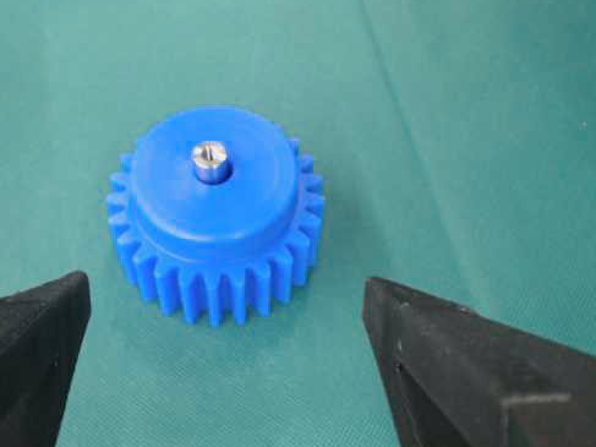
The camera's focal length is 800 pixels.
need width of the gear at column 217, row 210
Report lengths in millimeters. roughly 78 millimeters
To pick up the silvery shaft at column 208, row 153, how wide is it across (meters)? roughly 0.012 meters
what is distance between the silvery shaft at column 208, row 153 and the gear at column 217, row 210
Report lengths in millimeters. roughly 21 millimeters
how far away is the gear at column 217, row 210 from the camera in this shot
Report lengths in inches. roughly 10.6 inches
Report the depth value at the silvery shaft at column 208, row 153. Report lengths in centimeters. roughly 27.5 centimeters
